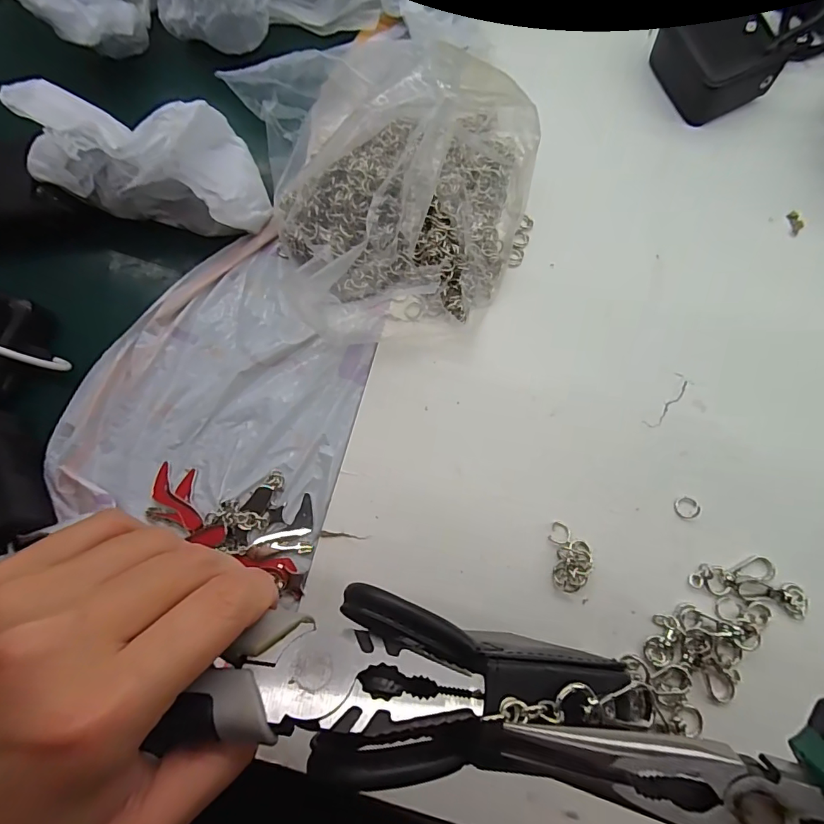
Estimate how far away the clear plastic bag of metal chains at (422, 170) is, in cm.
29.4
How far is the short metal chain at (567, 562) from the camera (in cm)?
26.0
